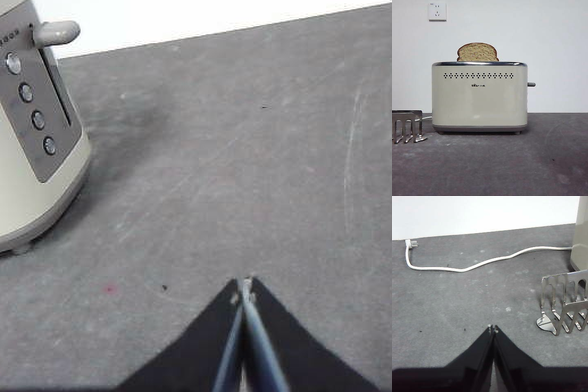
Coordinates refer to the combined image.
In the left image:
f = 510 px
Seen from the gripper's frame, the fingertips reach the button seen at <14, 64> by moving 0.153 meters to the left, 0.028 meters up and 0.245 meters forward.
